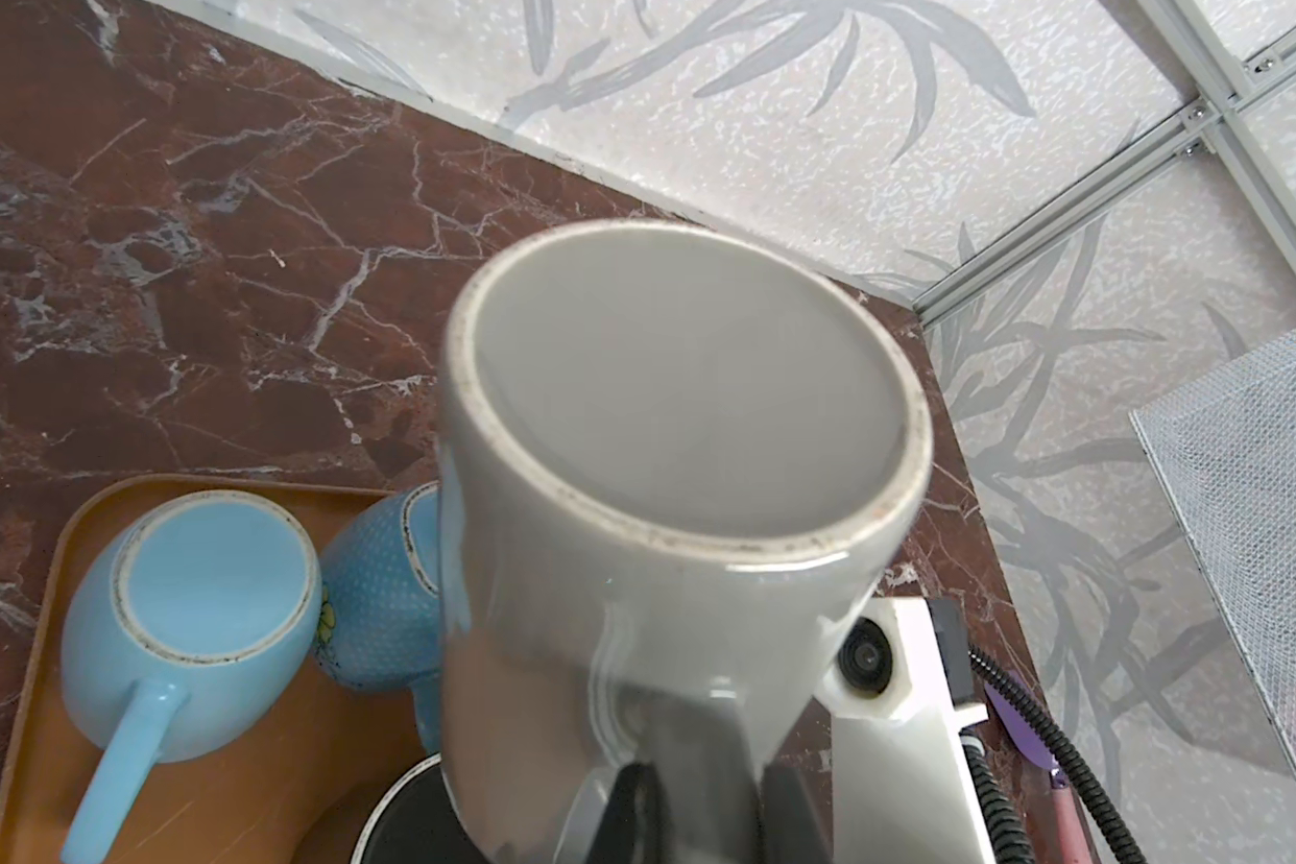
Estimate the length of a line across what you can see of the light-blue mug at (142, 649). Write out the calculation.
Actual size ~ 7.4 cm
Edge pixels: (82, 583), (226, 742)
Size in pixels = sqrt((226 - 82)**2 + (742 - 583)**2) = 215 px
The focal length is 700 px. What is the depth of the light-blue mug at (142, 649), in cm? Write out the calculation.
Distance from the camera = focal length * actual size / size in pixels = 700 * 7.4 / 215 = 24.1 cm
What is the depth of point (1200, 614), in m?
0.702
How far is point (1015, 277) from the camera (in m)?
0.899
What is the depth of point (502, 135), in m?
0.592
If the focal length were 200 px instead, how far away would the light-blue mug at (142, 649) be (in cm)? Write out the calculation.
Distance from the camera = focal length * actual size / size in pixels = 200 * 7.4 / 215 = 6.9 cm
